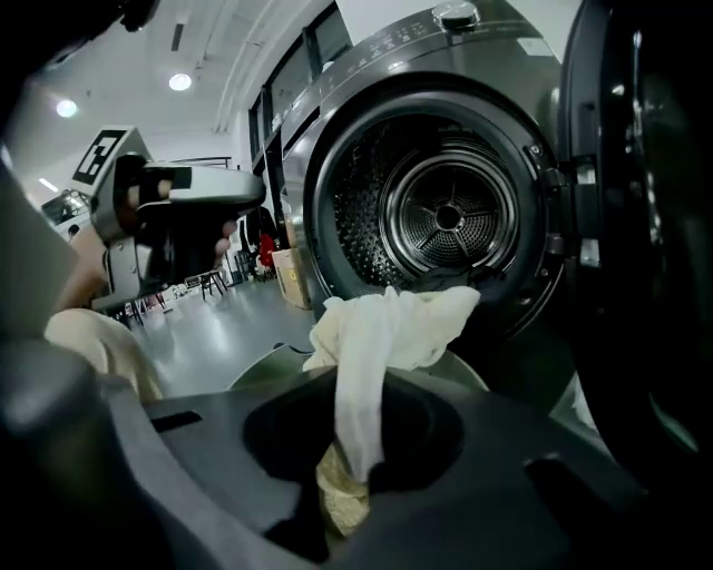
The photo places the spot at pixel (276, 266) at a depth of 1.45 m.
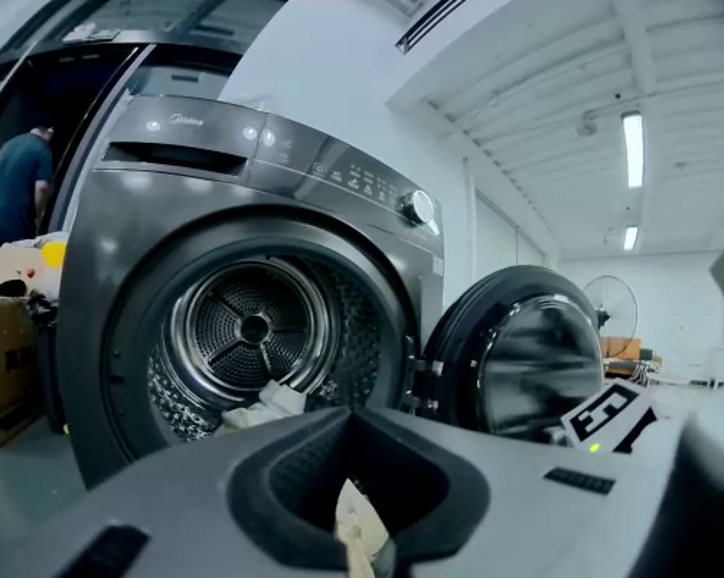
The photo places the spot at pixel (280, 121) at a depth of 0.25 m.
